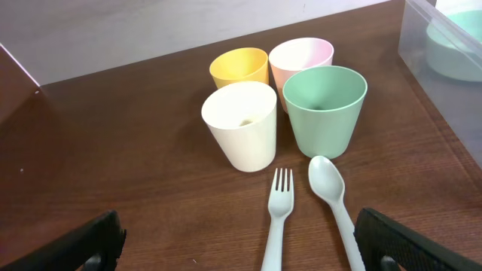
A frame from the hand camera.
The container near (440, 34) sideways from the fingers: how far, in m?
Right 0.198 meters

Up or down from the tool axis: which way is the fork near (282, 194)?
Down

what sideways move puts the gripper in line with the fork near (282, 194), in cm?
Right 4.2 centimeters

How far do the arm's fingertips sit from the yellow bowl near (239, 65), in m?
0.285 meters

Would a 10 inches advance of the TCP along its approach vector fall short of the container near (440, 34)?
No

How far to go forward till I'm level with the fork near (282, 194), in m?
0.131 meters

